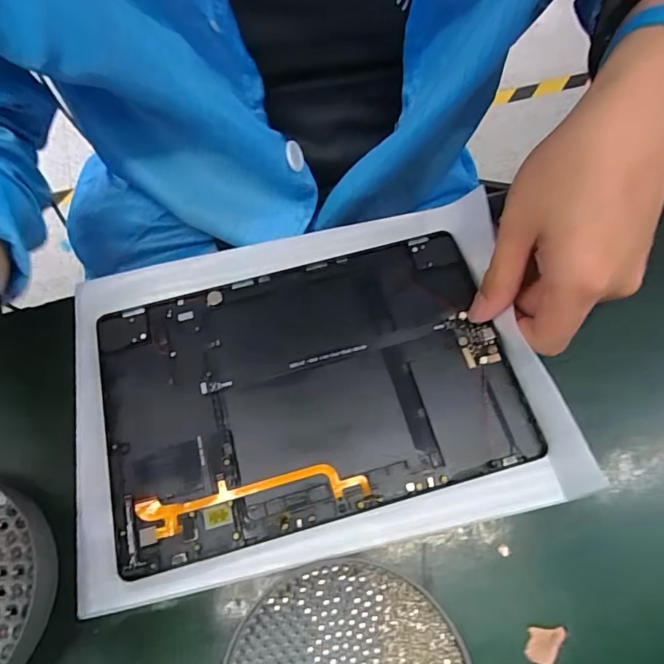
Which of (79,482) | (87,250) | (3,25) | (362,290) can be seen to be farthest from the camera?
(87,250)

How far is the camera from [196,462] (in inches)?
10.76

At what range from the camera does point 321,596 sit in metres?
0.242

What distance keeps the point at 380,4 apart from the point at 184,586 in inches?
12.74

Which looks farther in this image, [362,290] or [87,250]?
[87,250]

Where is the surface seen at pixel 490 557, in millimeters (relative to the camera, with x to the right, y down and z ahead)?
(85, 122, 262)

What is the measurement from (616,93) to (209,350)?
0.840 ft

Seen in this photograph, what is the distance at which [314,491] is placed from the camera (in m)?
0.266

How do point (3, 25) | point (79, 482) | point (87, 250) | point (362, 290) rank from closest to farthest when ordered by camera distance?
point (3, 25) < point (79, 482) < point (362, 290) < point (87, 250)

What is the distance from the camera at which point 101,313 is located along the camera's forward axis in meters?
0.311

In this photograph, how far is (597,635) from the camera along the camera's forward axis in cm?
23.7

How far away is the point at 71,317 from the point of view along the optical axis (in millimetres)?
314

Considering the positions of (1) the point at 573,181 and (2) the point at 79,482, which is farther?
(2) the point at 79,482

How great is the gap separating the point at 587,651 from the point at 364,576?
0.112 m

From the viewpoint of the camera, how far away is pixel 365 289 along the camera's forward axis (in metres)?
0.318

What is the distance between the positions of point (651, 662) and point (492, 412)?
13.4 centimetres

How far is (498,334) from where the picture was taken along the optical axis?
0.299 metres

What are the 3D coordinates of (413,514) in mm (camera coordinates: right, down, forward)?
(43, 96, 258)

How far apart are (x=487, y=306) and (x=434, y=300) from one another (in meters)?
0.035

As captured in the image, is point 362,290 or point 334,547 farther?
point 362,290

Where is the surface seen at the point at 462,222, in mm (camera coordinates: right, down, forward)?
(86, -72, 321)

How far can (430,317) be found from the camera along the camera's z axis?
0.309 metres

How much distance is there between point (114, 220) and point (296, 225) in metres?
0.165
